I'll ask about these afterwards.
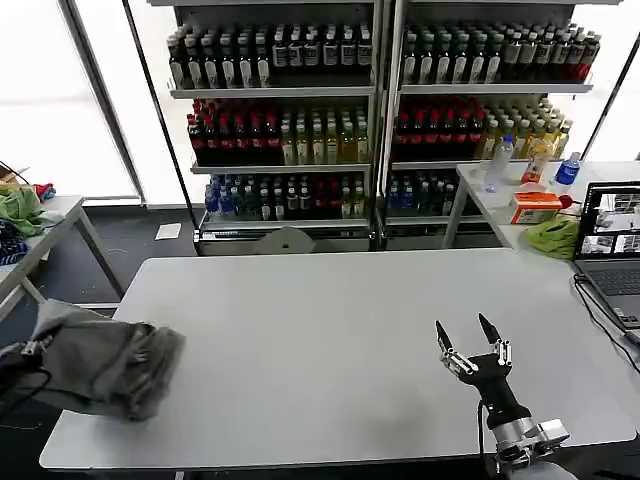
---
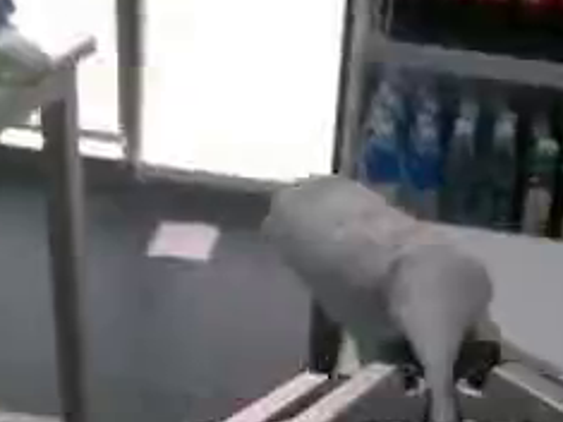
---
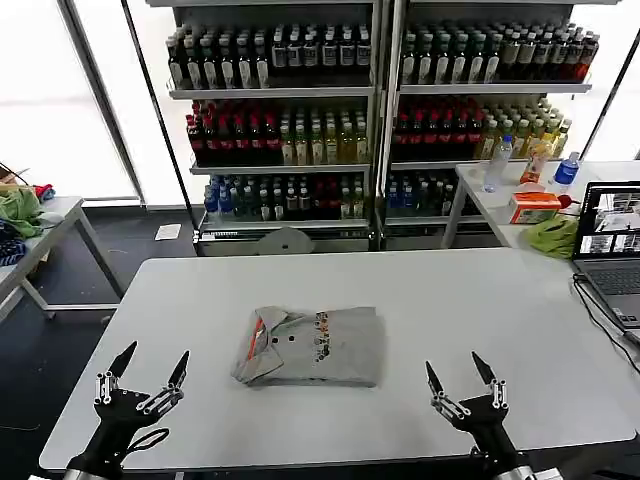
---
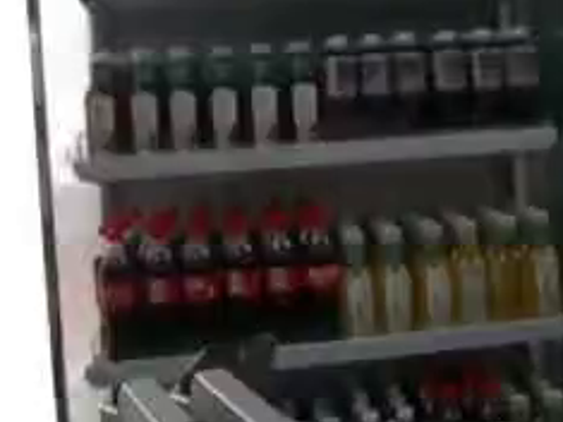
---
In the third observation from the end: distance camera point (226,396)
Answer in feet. 5.3 feet
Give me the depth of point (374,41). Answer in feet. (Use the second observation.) 4.4 feet
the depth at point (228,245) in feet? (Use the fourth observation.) 4.8 feet
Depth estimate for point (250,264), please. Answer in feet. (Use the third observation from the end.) 6.7 feet
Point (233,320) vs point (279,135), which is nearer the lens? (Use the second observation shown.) Point (233,320)
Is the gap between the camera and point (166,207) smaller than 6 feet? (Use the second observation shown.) No
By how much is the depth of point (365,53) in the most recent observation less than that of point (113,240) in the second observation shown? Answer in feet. 2.1 feet
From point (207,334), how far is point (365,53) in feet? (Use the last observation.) 2.0 feet
